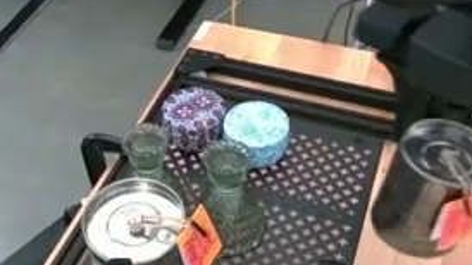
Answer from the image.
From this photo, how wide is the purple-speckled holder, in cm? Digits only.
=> 5.8
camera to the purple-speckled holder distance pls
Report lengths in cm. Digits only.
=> 54.6
